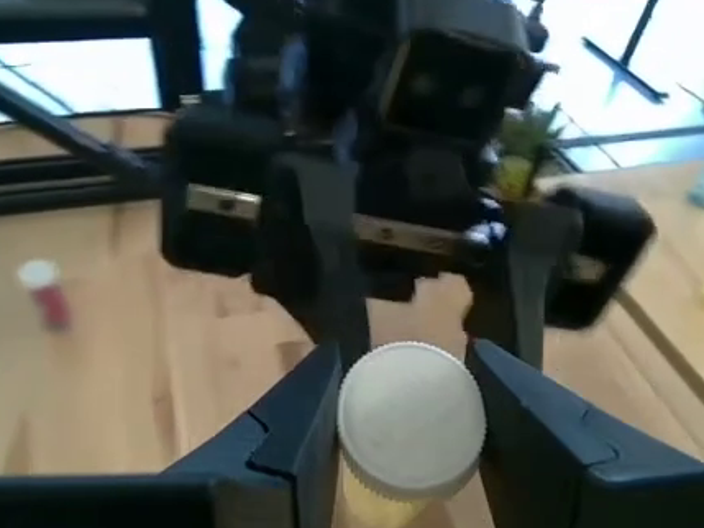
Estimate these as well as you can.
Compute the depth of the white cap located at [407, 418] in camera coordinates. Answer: 9 centimeters
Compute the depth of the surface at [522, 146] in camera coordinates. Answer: 55 centimeters
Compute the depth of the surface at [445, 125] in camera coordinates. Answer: 20 centimeters
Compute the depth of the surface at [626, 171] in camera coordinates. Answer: 44 centimeters
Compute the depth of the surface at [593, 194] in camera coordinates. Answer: 22 centimeters
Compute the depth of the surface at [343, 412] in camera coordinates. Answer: 9 centimeters
